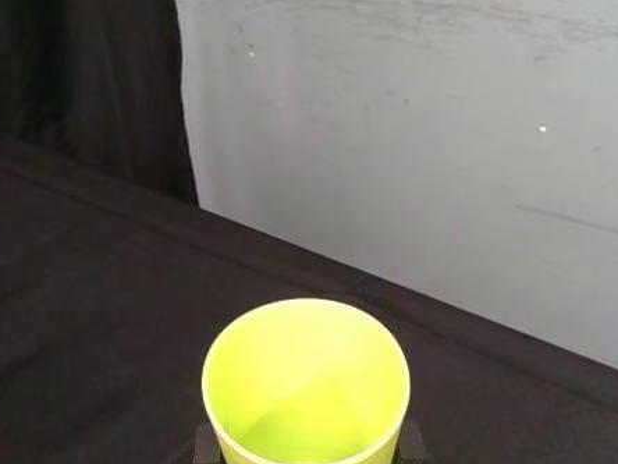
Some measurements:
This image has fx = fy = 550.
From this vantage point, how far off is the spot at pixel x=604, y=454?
0.295 meters.

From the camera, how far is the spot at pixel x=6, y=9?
0.662 meters.

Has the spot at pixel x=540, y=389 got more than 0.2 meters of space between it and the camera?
Yep.

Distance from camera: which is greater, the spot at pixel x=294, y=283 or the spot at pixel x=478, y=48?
The spot at pixel x=478, y=48.

